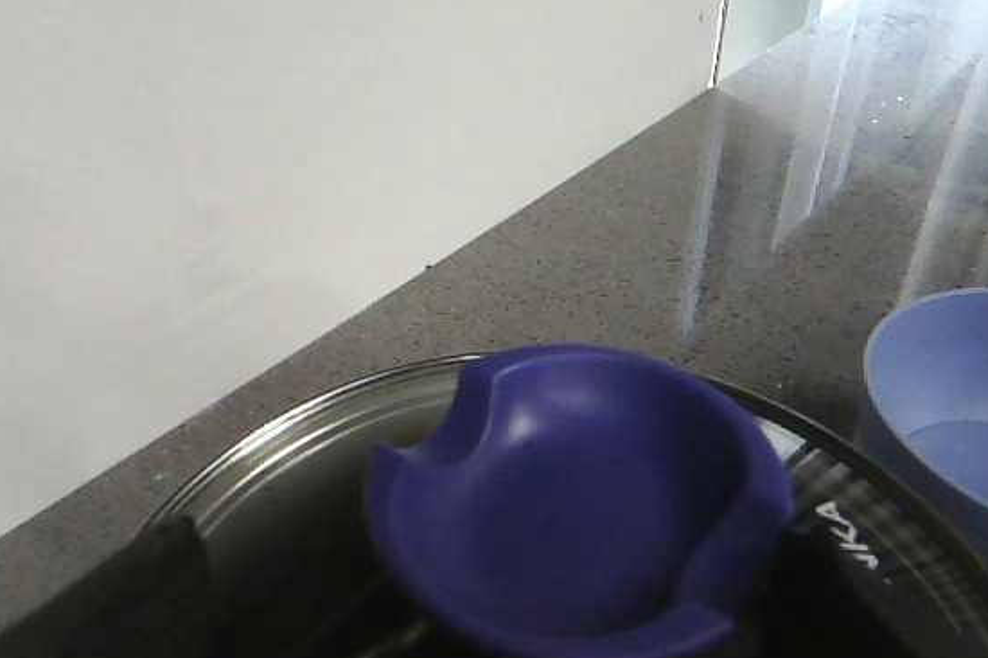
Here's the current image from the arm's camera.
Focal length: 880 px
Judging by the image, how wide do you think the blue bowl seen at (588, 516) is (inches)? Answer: It measures about 2.2 inches.
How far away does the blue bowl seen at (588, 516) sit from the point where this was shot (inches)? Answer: About 5.2 inches.
